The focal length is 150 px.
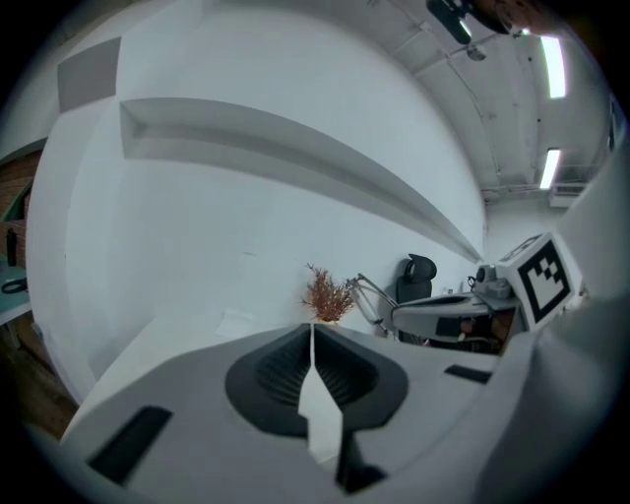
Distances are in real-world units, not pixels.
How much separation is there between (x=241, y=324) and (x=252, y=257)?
258 millimetres

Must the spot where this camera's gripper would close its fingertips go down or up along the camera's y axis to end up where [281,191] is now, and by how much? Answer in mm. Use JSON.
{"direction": "up", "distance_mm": 279}

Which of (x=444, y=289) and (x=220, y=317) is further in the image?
(x=444, y=289)

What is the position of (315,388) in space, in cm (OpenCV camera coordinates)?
(0.4, 64.4, 55.6)

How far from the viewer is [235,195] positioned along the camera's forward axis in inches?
17.94

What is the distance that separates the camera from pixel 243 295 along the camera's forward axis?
1.622 ft

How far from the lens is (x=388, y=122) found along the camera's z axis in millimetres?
555

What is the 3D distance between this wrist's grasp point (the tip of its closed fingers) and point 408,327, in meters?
0.097

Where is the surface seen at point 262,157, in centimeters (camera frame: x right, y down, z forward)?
(-19.2, -34.8, 47.6)

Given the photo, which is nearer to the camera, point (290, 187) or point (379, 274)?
point (290, 187)

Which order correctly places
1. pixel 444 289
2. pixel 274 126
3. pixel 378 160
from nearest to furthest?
1. pixel 274 126
2. pixel 378 160
3. pixel 444 289

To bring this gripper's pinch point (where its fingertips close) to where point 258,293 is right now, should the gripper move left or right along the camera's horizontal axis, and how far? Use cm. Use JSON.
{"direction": "left", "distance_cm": 21.5}

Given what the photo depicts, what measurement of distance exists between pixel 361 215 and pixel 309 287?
42.2cm

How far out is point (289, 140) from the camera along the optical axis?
464 mm

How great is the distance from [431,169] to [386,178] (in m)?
0.490

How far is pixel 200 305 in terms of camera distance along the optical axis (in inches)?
16.84

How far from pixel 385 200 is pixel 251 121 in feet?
2.391

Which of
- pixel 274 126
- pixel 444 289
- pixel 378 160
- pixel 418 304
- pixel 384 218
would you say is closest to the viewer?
pixel 418 304

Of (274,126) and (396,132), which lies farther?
(396,132)

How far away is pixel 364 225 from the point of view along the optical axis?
70.4 centimetres

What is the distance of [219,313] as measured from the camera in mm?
458

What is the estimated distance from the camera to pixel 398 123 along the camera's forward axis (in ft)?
1.951

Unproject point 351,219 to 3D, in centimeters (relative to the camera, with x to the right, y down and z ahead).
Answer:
(17.3, -15.4, 66.6)

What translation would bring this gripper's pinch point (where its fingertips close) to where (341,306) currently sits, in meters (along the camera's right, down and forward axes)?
(0.089, 0.145, 0.409)

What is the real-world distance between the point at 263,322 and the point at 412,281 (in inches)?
32.22

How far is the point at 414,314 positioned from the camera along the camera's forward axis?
12.6cm

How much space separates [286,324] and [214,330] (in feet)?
0.918
